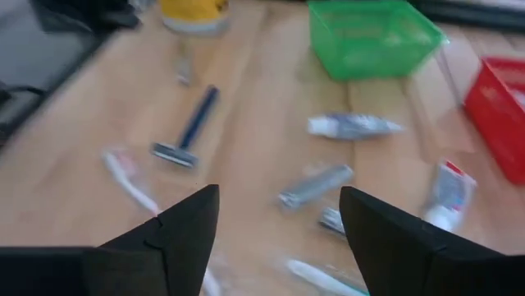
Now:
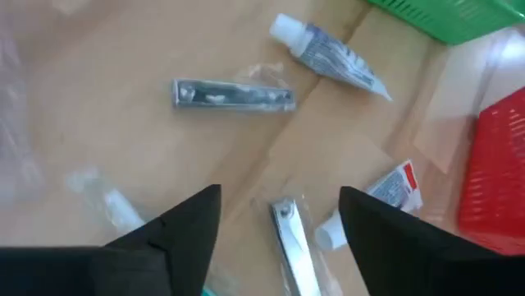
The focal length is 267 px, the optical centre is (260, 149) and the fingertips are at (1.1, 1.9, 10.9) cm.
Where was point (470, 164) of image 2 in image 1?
[483, 135]
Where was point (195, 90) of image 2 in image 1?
[293, 193]
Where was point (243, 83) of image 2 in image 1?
[312, 174]
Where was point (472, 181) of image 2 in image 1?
[493, 144]
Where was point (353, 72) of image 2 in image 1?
[372, 127]
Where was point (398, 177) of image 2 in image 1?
[446, 172]
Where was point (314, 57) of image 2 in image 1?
[343, 131]
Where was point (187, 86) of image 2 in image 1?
[288, 194]
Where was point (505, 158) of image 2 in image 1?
[498, 117]
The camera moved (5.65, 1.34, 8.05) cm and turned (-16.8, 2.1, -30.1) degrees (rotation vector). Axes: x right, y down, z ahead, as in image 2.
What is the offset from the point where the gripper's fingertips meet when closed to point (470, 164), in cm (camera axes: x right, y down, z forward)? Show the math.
In image 1: (483, 135)
Lens distortion: small
With the camera's turn undone = (483, 135) rotated by (16.8, -2.1, 30.1) degrees = (464, 170)
Disparity in x = 464 - 470 = -6 px, too small to triangulate
Estimated depth: about 22.8 cm
Right of the camera: about 18.1 cm
Down from the camera: about 1.2 cm
Offset = (right, down, depth) - fingertips = (18.1, 1.2, 22.8) - (1.1, 1.9, 10.9) = (17.0, -0.7, 11.9) cm
Would the fingertips close on that exact spot? no
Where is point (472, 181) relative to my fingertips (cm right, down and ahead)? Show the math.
In image 1: (493, 144)
Lens distortion: small
With the camera's turn undone = (493, 144) rotated by (16.8, -2.1, 30.1) degrees = (465, 181)
Disparity in x = 465 - 472 = -7 px, too small to triangulate
Estimated depth: about 21.5 cm
Right of the camera: about 17.3 cm
Down from the camera: about 2.6 cm
Offset = (right, down, depth) - fingertips = (17.3, 2.6, 21.5) - (1.1, 1.9, 10.9) = (16.2, 0.7, 10.6) cm
Would the fingertips close on that exact spot? no
